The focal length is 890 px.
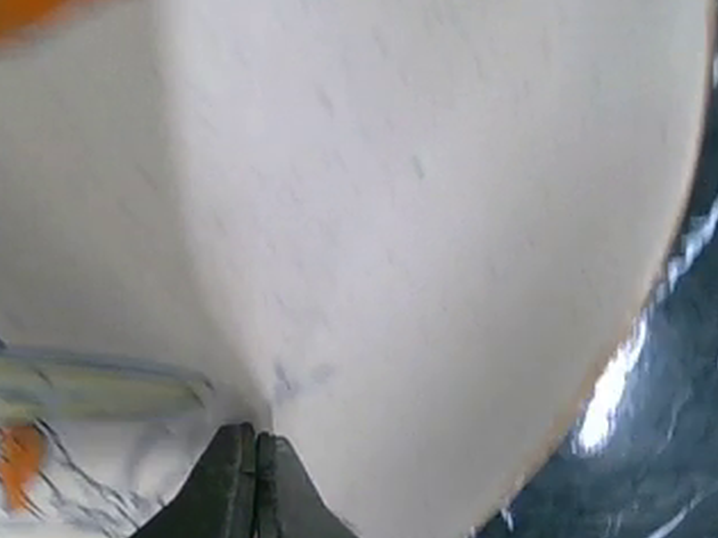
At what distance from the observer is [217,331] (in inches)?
5.38

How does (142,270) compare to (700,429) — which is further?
(700,429)

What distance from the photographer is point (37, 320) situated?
12.4 centimetres

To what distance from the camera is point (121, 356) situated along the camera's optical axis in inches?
5.25

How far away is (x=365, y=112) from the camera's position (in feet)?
0.406

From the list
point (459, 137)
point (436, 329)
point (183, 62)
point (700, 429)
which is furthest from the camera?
point (700, 429)

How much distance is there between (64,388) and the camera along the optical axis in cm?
13.3

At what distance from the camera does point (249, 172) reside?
0.122 metres

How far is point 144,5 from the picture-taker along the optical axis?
0.341 ft

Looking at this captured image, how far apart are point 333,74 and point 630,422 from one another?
12.8 cm

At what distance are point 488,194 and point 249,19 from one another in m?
0.049

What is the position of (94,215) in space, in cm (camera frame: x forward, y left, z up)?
(11.8, 3.6, 0.7)

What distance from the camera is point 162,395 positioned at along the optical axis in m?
0.140

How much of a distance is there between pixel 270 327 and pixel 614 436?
107mm

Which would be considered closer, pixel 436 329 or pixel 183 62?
pixel 183 62

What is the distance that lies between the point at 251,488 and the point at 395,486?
0.067 m

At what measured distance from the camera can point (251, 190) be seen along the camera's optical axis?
124 mm

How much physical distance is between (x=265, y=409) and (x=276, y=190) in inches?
1.66

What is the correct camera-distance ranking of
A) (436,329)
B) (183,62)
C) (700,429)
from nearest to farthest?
(183,62) < (436,329) < (700,429)

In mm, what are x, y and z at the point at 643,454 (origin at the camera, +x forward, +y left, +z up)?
(222, -69, -46)

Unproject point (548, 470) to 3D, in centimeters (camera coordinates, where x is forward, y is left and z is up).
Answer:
(21.2, -4.4, -4.8)

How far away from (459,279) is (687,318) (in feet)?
0.218

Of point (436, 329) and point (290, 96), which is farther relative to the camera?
point (436, 329)
